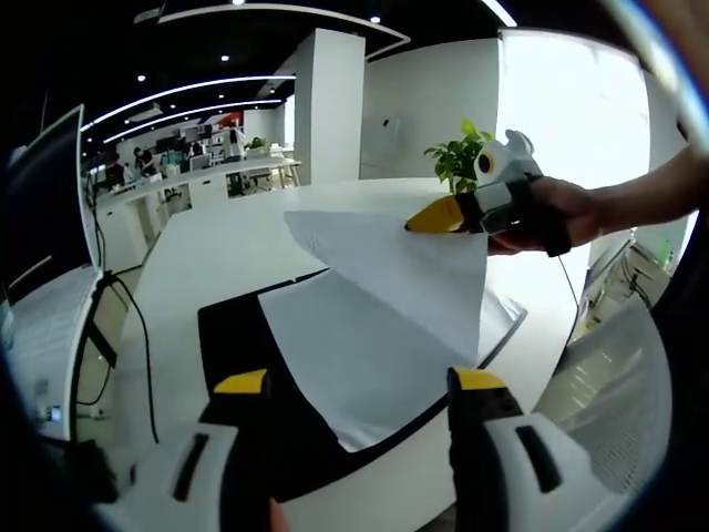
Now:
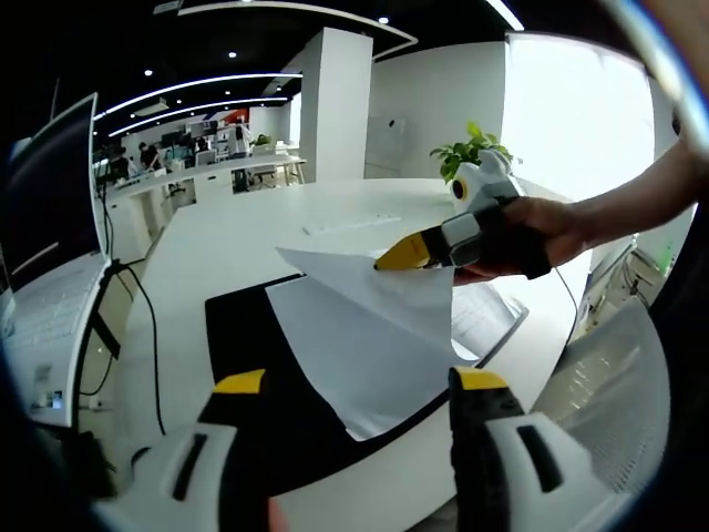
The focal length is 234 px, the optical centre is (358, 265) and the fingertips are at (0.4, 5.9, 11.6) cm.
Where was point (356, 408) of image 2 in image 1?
[348, 418]
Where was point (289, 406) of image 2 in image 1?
[281, 416]
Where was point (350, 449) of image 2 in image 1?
[343, 460]
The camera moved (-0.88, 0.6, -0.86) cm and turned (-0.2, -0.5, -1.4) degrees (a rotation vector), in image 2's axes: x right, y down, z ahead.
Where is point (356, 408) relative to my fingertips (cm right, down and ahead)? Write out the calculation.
Same point in image 1: (348, 418)
Lens distortion: large, but it has little effect on this depth
With the camera's turn undone = (348, 418) rotated by (0.2, 0.5, 1.4) degrees = (346, 417)
Shift in x = 346 − 356 = -10 px
Pixels from centre = 346 − 358 = -12 px
Depth = (focal length × move right − pixels from centre × move ahead) / shift = (234 × (-0.88) − (-12) × (-0.86)) / (-10) = (-205.92 − 10.32) / (-10) = -216.24 / (-10) = 21.6 cm
Right of the camera ≈ -0.3 cm
Down from the camera ≈ 15.2 cm
From the fingertips = (right, down, depth) − fingertips = (-0.3, 15.2, 21.6) − (0.4, 5.9, 11.6) = (-0.7, 9.3, 10.0) cm
Between the fingers? no
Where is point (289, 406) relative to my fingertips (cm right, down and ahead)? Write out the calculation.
Same point in image 1: (281, 416)
Lens distortion: too large to triangulate
Estimated depth ≈ 20.8 cm
Right of the camera ≈ -7.3 cm
Down from the camera ≈ 14.9 cm
From the fingertips = (right, down, depth) − fingertips = (-7.3, 14.9, 20.8) − (0.4, 5.9, 11.6) = (-7.7, 9.0, 9.2) cm
Between the fingers? no
